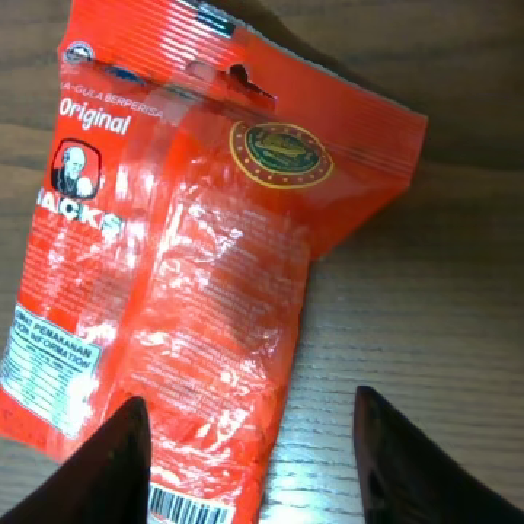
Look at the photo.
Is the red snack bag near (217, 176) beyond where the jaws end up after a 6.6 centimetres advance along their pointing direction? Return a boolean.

false

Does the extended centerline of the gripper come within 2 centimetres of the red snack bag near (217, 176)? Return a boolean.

false

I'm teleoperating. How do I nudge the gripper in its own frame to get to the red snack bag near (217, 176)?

left by 0.6 centimetres, up by 3.9 centimetres and forward by 5.1 centimetres

